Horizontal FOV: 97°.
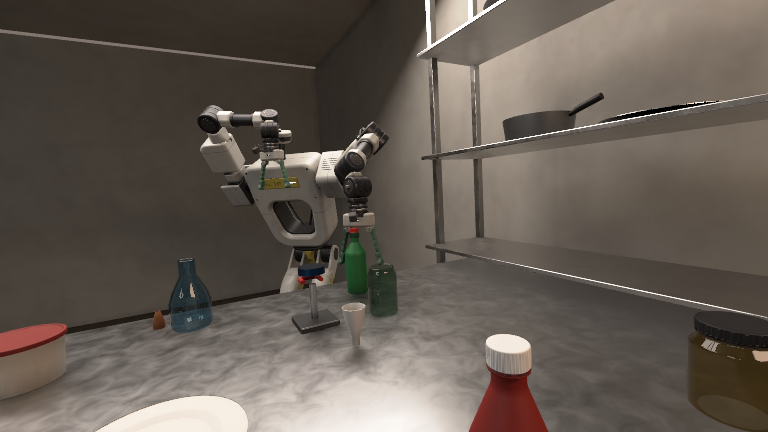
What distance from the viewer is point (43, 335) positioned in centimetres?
67.1

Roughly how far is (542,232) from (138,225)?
3.986 metres

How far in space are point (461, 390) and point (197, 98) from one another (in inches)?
171.27

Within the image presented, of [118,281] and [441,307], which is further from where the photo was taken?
[118,281]

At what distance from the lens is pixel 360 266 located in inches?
43.18

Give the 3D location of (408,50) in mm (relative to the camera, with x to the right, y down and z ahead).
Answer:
(185, -1252, 2581)

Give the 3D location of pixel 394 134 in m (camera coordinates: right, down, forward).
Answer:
(0.088, -0.685, 2.870)

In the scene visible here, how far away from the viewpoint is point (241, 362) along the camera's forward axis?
0.699 meters

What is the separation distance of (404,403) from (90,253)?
14.005ft

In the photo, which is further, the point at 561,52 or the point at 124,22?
the point at 124,22

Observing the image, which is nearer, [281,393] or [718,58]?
[281,393]

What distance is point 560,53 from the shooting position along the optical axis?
1536 mm

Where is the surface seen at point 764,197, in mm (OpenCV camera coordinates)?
(1138, -55, 1020)

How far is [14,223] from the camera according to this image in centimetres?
323.9

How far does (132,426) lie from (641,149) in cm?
165.7

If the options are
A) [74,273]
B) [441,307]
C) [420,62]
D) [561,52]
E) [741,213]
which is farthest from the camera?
[74,273]

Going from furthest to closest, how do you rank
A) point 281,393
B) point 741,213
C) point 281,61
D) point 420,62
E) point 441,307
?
point 281,61 → point 420,62 → point 741,213 → point 441,307 → point 281,393

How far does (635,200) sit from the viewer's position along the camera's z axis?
132.4cm

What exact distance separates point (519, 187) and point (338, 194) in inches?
37.25

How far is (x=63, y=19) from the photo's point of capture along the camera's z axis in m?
2.974

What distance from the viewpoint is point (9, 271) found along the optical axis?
127.51 inches

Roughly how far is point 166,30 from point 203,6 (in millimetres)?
669

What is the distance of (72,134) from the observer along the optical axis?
11.174ft
